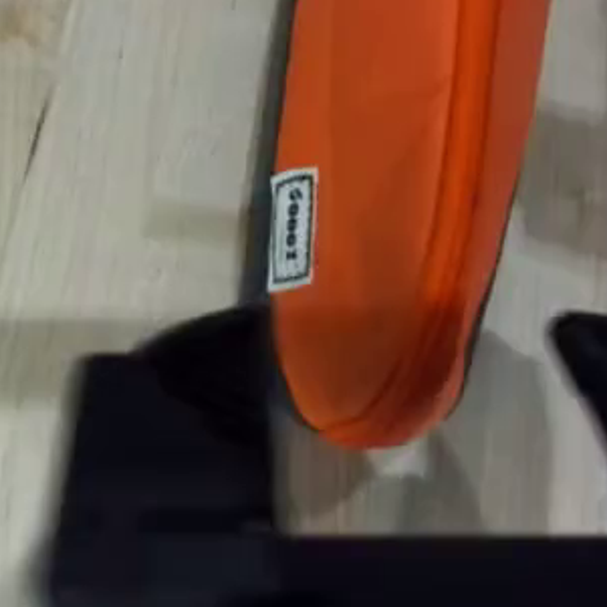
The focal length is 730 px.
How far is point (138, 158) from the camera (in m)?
0.271
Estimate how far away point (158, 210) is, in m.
0.268
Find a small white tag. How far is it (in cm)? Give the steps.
Pixel: (291, 245)
Edges: (291, 288), (294, 171)
Apparent size = sqrt((294 - 291)^2 + (288 - 171)^2) = 117 px
True size ≈ 3.7 cm
Depth = focal length * true size / apparent size = 730 * 3.7 / 117 = 23.1 cm
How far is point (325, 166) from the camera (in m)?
0.220
